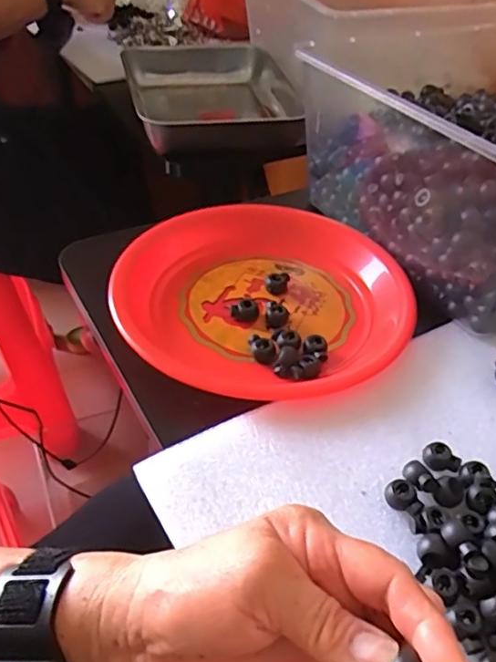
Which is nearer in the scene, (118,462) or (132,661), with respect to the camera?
(132,661)

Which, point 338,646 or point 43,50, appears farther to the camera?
point 43,50

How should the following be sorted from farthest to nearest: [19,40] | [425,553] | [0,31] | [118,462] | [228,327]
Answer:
[118,462] > [19,40] > [0,31] > [228,327] > [425,553]

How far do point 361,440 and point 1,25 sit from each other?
678 millimetres

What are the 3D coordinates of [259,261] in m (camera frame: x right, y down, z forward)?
(0.011, -0.062, 0.515)

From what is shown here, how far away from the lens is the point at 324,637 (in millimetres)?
217

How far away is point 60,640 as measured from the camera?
24.8 cm

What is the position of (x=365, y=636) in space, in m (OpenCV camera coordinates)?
(0.046, 0.119, 0.218)

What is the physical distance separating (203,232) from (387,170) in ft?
0.544

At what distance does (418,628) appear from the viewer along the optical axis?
0.211 metres

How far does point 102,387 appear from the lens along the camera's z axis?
1431mm

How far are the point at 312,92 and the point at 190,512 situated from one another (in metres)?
0.529

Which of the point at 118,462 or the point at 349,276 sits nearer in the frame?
the point at 349,276

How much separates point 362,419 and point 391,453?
31 mm

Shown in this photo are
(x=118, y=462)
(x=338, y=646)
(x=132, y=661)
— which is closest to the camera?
(x=338, y=646)

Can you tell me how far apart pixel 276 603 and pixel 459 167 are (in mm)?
358

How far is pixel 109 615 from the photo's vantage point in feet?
0.800

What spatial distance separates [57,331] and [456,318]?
1.225 m

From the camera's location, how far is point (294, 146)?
26.79 inches

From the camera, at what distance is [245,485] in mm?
332

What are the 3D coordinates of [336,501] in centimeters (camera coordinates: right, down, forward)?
(5.2, 9.9, 32.9)

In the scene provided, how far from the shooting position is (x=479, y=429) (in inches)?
14.65

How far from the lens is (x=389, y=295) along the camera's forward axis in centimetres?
43.3
